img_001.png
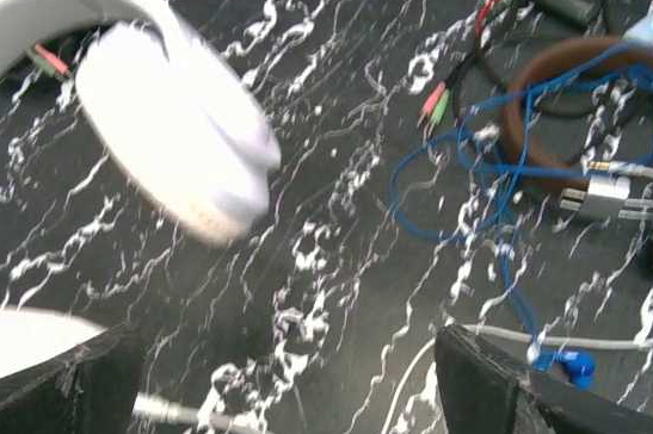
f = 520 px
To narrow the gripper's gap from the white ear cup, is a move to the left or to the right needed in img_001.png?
left
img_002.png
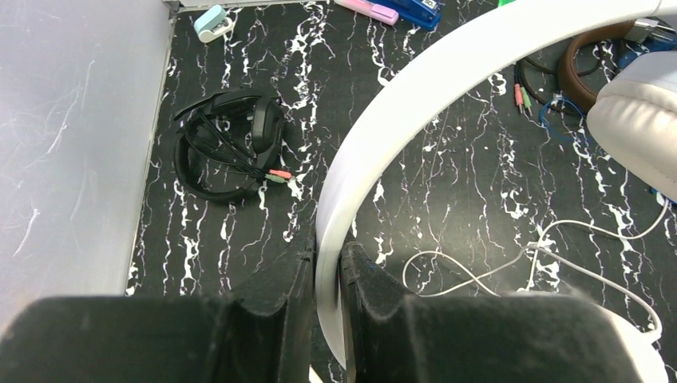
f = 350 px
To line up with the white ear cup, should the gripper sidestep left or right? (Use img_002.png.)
right
